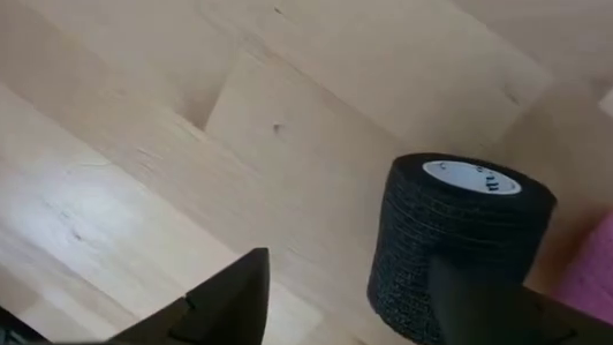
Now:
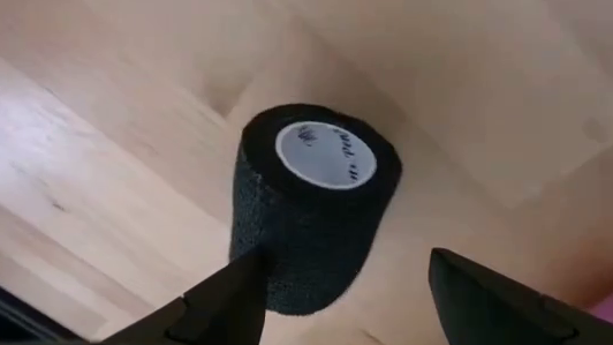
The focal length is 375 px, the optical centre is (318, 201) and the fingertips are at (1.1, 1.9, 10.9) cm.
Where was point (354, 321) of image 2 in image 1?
[348, 330]
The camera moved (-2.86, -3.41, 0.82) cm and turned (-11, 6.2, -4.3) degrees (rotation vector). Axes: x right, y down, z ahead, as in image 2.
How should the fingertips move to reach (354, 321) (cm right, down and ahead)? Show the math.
Same point in image 1: (348, 330)
Lens distortion: small
Corrected for the turn = (348, 330) rotated by (11, -6.2, 4.3) degrees = (300, 254)
Disparity in y = 254 - 321 = -67 px
Pixels from centre = 254 - 201 = 53 px
Depth = (focal length × move down - pixels from centre × move ahead) / disparity = (375 × (-3.41) - 53 × 0.82) / (-67) = (-1278.75 - 43.46) / (-67) = -1322.21 / (-67) = 19.7 cm
Right of the camera = (x - centre x) × depth / focal length = (354 - 318) × 19.7 / 375 = 1.9 cm
Down from the camera = (y - centre y) × depth / focal length = (321 - 201) × 19.7 / 375 = 6.3 cm
From the fingertips = (right, down, depth) - fingertips = (1.9, 6.3, 19.7) - (1.1, 1.9, 10.9) = (0.8, 4.4, 8.8) cm
Would the fingertips close on that exact spot? no
